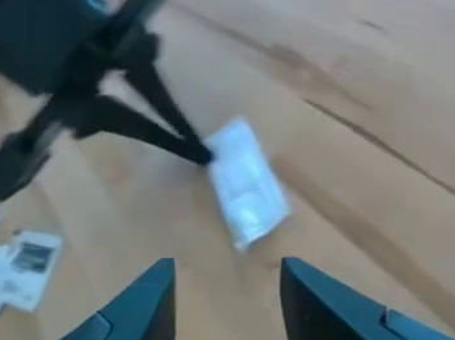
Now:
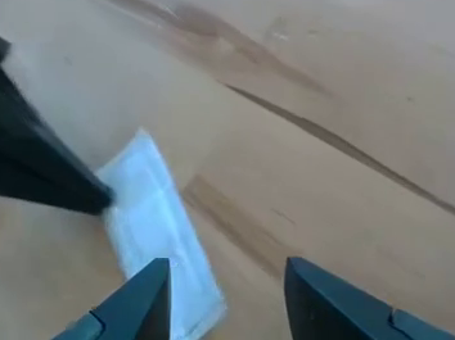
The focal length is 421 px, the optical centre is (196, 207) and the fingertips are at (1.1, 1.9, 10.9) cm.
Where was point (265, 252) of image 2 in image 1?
[324, 207]
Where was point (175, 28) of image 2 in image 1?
[270, 58]
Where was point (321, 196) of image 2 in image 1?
[365, 175]
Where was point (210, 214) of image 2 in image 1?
[288, 179]
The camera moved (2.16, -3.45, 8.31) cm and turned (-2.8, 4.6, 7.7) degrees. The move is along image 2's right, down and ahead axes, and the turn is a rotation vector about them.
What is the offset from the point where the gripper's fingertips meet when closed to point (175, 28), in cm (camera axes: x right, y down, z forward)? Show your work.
Match in image 1: (270, 58)
Lens distortion: small
Without the rotation = (270, 58) rotated by (2.8, -4.6, -7.7) degrees = (215, 29)
Parallax in x = 215 − 175 = 40 px
Pixels from centre = 215 − 196 = 19 px
Depth = (focal length × move right − pixels from centre × move ahead) / parallax = (421 × 2.16 − 19 × 8.31) / 40 = (909.36 − 157.89) / 40 = 751.47 / 40 = 18.8 cm
Right of the camera = (x − centre x) × depth / focal length = (175 − 196) × 18.8 / 421 = -0.9 cm
Down from the camera = (y − centre y) × depth / focal length = (28 − 207) × 18.8 / 421 = -8.0 cm
Offset = (right, down, depth) − fingertips = (-0.9, -8.0, 18.8) − (1.1, 1.9, 10.9) = (-2.0, -9.9, 7.9) cm
Between the fingers? no
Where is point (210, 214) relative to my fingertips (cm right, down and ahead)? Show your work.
Match in image 1: (288, 179)
Lens distortion: small
Without the rotation = (288, 179) rotated by (2.8, -4.6, -7.7) degrees = (248, 149)
Parallax in y = 149 − 214 = -65 px
Pixels from centre = 149 − 207 = -58 px
Depth = (focal length × move down − pixels from centre × move ahead) / parallax = (421 × (-3.45) − (-58) × 8.31) / (-65) = (-1452.45 − (-481.98)) / (-65) = -970.47 / (-65) = 14.9 cm
Right of the camera = (x − centre x) × depth / focal length = (210 − 196) × 14.9 / 421 = 0.5 cm
Down from the camera = (y − centre y) × depth / focal length = (214 − 207) × 14.9 / 421 = 0.2 cm
Offset = (right, down, depth) − fingertips = (0.5, 0.2, 14.9) − (1.1, 1.9, 10.9) = (-0.6, -1.7, 4.0) cm
Between the fingers? no
